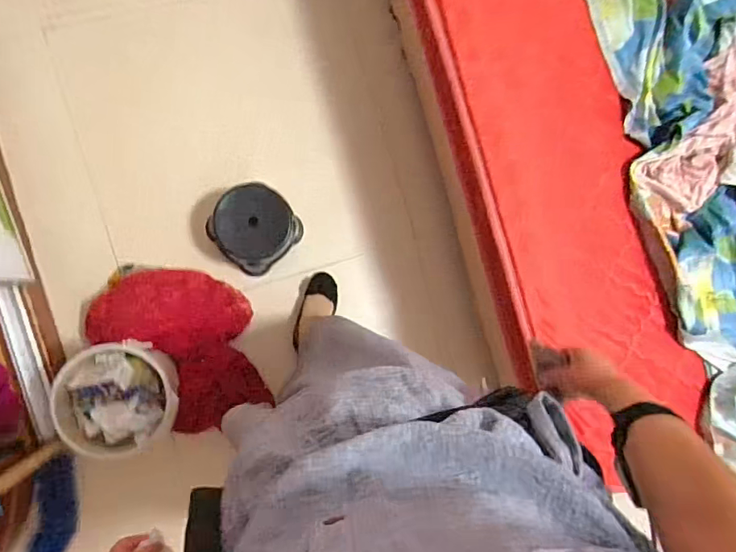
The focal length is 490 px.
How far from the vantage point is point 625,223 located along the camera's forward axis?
992 millimetres

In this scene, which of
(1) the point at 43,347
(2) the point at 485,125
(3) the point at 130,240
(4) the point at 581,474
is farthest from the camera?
(3) the point at 130,240

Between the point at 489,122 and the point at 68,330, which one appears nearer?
the point at 489,122

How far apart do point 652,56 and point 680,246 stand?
378 mm

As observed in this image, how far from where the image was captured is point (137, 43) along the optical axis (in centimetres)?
123.3

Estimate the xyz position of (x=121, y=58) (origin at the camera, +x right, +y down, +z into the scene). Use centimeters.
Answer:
(-62.5, -55.1, 124.5)

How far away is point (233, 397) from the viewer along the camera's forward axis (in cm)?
127.6

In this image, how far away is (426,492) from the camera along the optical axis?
1.041 feet

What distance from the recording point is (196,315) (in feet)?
4.186

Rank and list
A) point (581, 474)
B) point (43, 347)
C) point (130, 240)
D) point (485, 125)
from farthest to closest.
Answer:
1. point (130, 240)
2. point (43, 347)
3. point (485, 125)
4. point (581, 474)

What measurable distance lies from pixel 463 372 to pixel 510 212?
1.817 feet

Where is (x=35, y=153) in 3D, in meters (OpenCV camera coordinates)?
(-0.887, -0.325, 1.294)

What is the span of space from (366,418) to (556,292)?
657 millimetres

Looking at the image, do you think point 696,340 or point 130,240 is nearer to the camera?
point 696,340

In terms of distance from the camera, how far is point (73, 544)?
119.2 cm

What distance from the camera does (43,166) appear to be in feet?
4.262

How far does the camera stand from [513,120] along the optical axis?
0.960 metres

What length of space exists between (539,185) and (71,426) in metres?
1.083

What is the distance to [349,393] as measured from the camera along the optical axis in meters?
0.457

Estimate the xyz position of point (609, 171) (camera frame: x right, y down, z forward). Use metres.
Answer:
(0.474, -0.204, 0.989)

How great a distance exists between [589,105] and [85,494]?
146.5cm

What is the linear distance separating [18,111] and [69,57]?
20.3 cm

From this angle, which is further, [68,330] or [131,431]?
[68,330]
